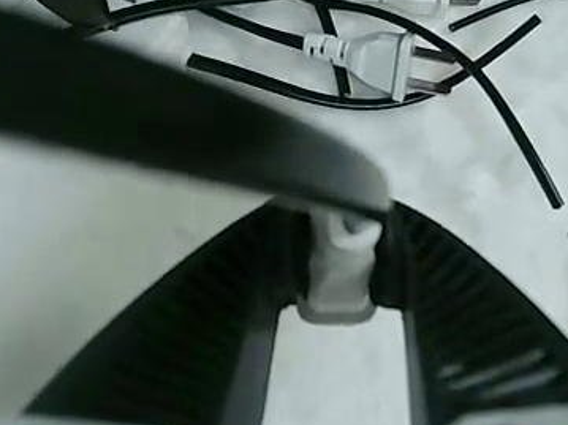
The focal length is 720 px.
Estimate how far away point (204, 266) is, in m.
0.111
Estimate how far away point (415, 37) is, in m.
0.268
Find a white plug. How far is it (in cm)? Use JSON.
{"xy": [337, 269], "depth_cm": 11.9}
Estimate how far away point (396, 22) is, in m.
0.266
